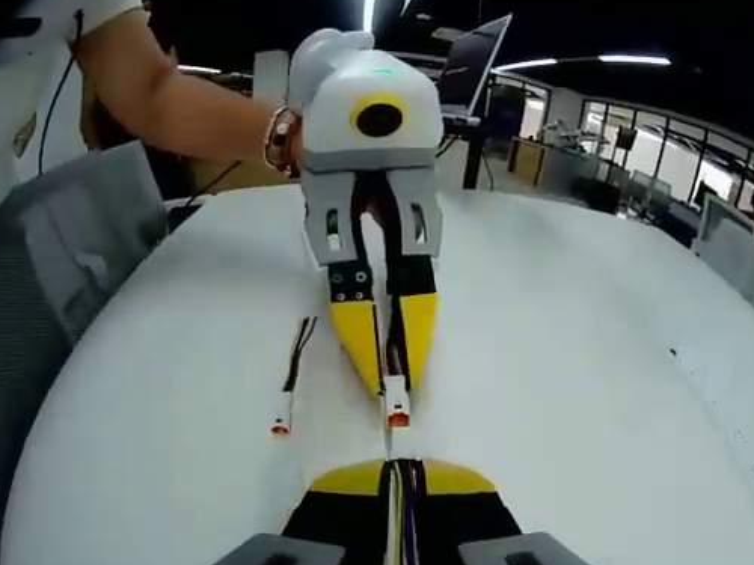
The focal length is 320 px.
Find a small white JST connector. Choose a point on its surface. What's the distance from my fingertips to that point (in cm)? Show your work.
Where the fingertips would meet: at (423, 450), depth ≈ 12.8 cm
Small white JST connector: at (394, 384), depth ≈ 16.7 cm
Ahead = object depth - fingertip depth = 16.7 - 12.8 = 3.9 cm
Right of the fingertips ≈ -1.3 cm
Down from the fingertips ≈ -2.1 cm
Total distance = √(ahead² + right² + down²) = √(3.9² + (-1.3)² + (-2.1)²) = 4.6 cm
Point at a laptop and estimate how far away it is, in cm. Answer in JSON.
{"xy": [471, 56], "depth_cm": 49.8}
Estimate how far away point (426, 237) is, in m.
0.182
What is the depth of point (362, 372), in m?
0.170
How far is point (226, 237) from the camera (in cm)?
35.7
